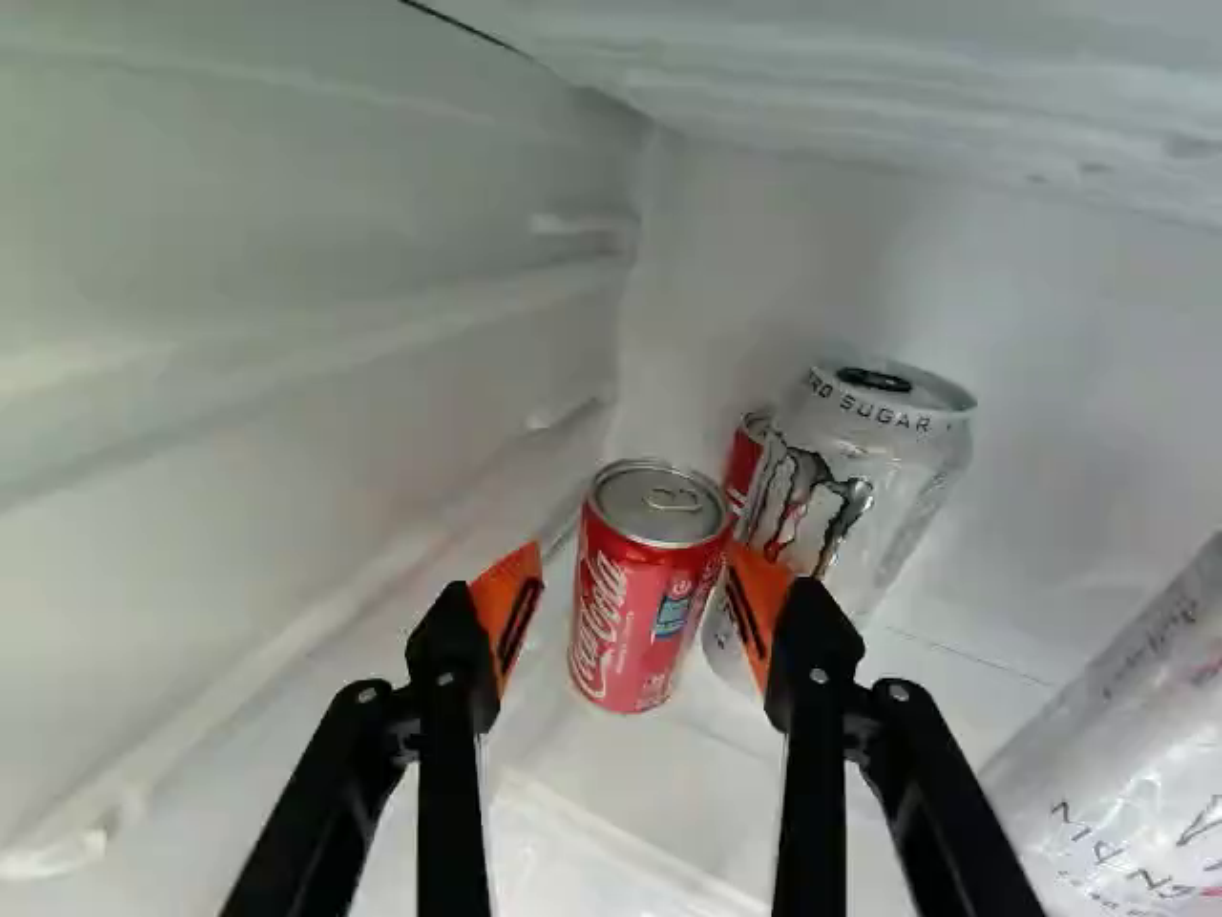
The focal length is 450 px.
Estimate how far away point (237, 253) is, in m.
0.087
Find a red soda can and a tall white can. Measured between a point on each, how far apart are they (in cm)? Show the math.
Red soda can: pixel (648, 595), depth ≈ 15.6 cm
Tall white can: pixel (839, 480), depth ≈ 14.5 cm
Difference across the image ≈ 7.2 cm
Depth difference = 15.6 - 14.5 = 1.1 cm
Total distance = sqrt(difference across the image^2 + depth difference^2) = sqrt(7.2^2 + 1.1^2) = 7.3 cm
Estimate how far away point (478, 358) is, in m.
0.161
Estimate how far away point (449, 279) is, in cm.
13.7
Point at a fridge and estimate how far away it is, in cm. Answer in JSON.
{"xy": [934, 237], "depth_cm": 19.1}
